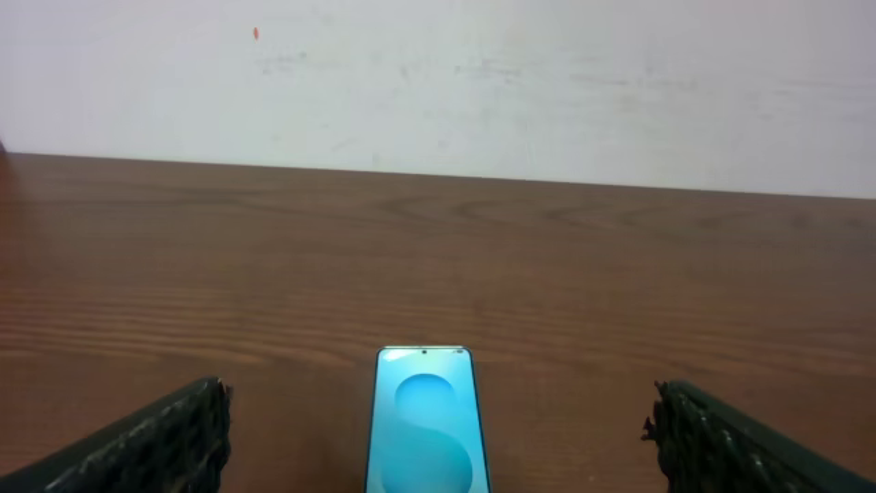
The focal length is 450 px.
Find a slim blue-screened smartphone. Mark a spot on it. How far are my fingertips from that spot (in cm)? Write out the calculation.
Where the fingertips would meet: pixel (436, 404), depth ~ 9.5 cm
Slim blue-screened smartphone: pixel (427, 452), depth ~ 25.8 cm
Forward = object depth - fingertip depth = 25.8 - 9.5 = 16.3 cm
Right of the fingertips ~ -0.7 cm
Down from the fingertips ~ 8.6 cm
Total distance = sqrt(forward**2 + right**2 + down**2) = sqrt(16.3**2 + (-0.7)**2 + 8.6**2) = 18.4 cm
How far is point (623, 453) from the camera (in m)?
0.275
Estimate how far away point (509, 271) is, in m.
0.433
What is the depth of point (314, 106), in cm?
56.3
